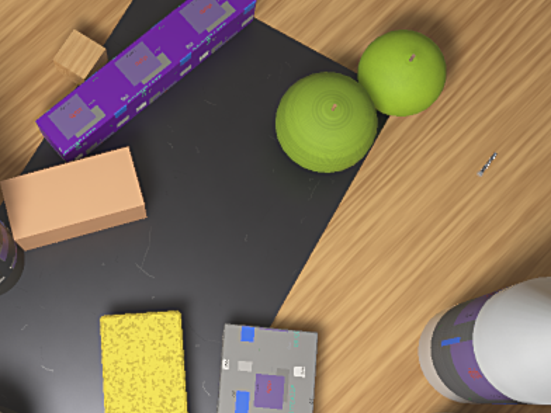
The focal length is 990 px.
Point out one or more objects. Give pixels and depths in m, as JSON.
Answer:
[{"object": "block", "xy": [80, 58], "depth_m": 0.789}]

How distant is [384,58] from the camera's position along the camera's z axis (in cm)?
78.2

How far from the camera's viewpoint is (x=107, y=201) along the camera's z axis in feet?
2.44

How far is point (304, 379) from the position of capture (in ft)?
2.49

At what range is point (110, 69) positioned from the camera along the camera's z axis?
30.51 inches

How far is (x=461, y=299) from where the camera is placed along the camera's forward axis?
81.3 centimetres

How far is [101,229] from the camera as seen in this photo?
795mm
